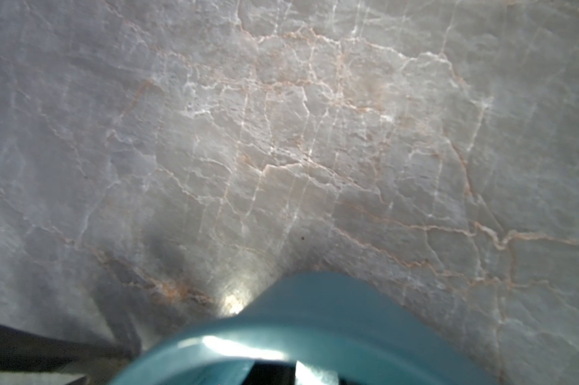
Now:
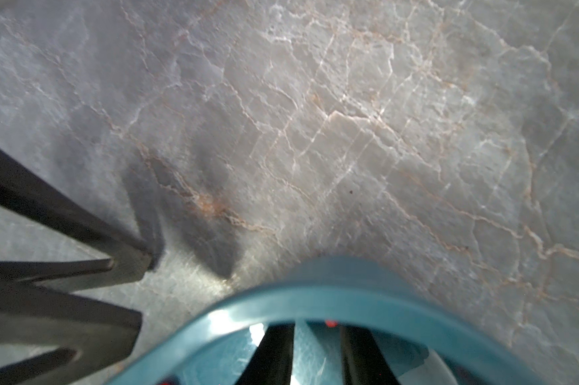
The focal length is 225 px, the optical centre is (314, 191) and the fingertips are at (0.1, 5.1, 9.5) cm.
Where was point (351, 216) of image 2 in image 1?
[309, 261]
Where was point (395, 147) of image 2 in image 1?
[331, 183]
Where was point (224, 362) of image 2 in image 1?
out of view
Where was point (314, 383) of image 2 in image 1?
out of view
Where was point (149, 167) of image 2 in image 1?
[109, 270]
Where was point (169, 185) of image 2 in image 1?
[131, 281]
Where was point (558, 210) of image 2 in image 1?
[501, 198]
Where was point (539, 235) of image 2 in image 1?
[490, 227]
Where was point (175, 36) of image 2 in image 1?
[103, 138]
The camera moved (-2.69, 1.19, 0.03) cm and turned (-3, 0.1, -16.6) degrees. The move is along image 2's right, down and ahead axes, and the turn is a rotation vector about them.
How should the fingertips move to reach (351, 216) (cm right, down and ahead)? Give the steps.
Same point in image 1: (309, 261)
Lens distortion: small
Without the rotation = (309, 261) rotated by (3, -0.1, 16.6) degrees = (291, 244)
Parallax in x = 291 - 351 = -60 px
Pixels from centre = 291 - 314 = -23 px
Depth = (focal length * move right - pixels from centre * move ahead) / parallax = (225 * (-2.69) - (-23) * 0.03) / (-60) = (-605.25 - (-0.69)) / (-60) = -604.56 / (-60) = 10.1 cm
Right of the camera = (x - centre x) * depth / focal length = (351 - 314) * 10.1 / 225 = 1.7 cm
Down from the camera = (y - centre y) * depth / focal length = (216 - 191) * 10.1 / 225 = 1.1 cm
Offset = (right, down, depth) - fingertips = (1.7, 1.1, 10.1) - (0.1, 5.1, 9.5) = (1.6, -4.0, 0.6) cm
Would closing now pinch that exact spot? no
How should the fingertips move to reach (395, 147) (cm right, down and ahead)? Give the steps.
Same point in image 1: (331, 183)
Lens distortion: small
Without the rotation = (331, 183) rotated by (3, -0.1, 16.6) degrees = (334, 176)
Parallax in x = 334 - 395 = -61 px
Pixels from centre = 334 - 314 = 20 px
Depth = (focal length * move right - pixels from centre * move ahead) / parallax = (225 * (-2.69) - 20 * 0.03) / (-61) = (-605.25 - 0.6) / (-61) = -605.85 / (-61) = 9.9 cm
Right of the camera = (x - centre x) * depth / focal length = (395 - 314) * 9.9 / 225 = 3.6 cm
Down from the camera = (y - centre y) * depth / focal length = (147 - 191) * 9.9 / 225 = -1.9 cm
Offset = (right, down, depth) - fingertips = (3.6, -1.9, 9.9) - (0.1, 5.1, 9.5) = (3.5, -7.0, 0.4) cm
Would closing now pinch that exact spot? no
